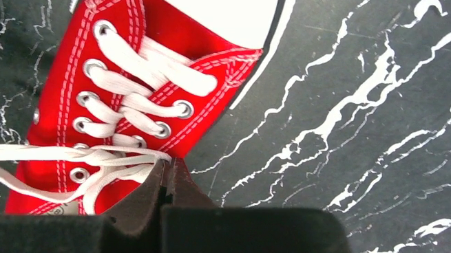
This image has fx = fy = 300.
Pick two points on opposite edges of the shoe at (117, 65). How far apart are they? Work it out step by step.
True span ≈ 7.4 cm
Edges: (64, 34), (213, 122)
Apparent span = sqrt((213 - 64)^2 + (122 - 34)^2) = 173 px
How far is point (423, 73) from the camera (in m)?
0.167
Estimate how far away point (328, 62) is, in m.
0.165
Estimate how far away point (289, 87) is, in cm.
17.5
